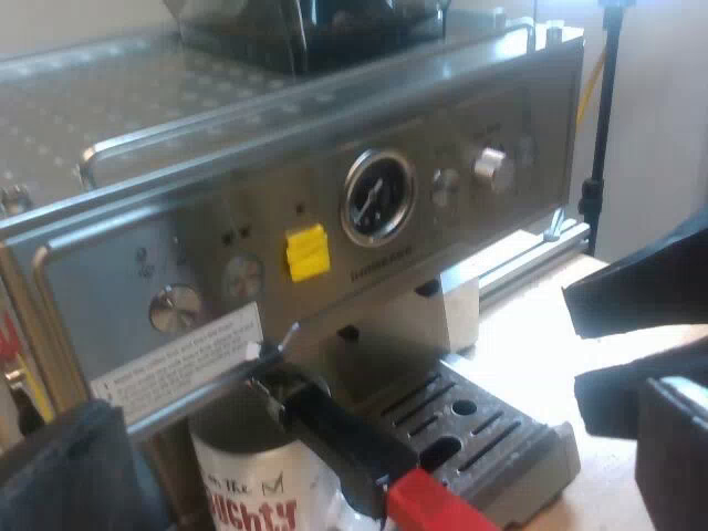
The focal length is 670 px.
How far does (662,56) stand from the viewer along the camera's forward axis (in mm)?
1365

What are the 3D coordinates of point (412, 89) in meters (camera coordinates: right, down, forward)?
(0.022, -0.085, 0.296)

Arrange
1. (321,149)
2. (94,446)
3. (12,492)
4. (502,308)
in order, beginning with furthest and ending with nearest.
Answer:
(502,308)
(321,149)
(94,446)
(12,492)

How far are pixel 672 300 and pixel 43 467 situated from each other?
0.725 feet

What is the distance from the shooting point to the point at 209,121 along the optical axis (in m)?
0.259

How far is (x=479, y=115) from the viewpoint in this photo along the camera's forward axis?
32.4 cm

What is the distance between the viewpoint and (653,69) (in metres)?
1.384

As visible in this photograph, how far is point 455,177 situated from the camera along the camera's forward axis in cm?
32.8

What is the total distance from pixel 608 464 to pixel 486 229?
261 mm

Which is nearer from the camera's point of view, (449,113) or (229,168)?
(229,168)

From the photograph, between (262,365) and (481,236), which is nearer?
(262,365)

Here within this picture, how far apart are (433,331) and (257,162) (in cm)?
31.4

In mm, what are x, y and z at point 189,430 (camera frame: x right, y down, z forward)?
(-95, 81, 368)

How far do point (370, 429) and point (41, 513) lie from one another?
0.209 meters

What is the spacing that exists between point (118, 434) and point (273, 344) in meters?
0.169

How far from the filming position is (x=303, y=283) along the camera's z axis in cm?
28.5

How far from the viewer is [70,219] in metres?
0.212

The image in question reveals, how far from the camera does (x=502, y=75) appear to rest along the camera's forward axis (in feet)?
1.070

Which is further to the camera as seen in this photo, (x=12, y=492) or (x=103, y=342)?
(x=103, y=342)

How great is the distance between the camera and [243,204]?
0.251 metres

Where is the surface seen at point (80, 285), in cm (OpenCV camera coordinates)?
(-9.2, 0.1, 21.9)

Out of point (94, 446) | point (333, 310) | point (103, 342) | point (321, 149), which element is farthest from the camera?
point (333, 310)

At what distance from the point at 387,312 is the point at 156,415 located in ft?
0.802
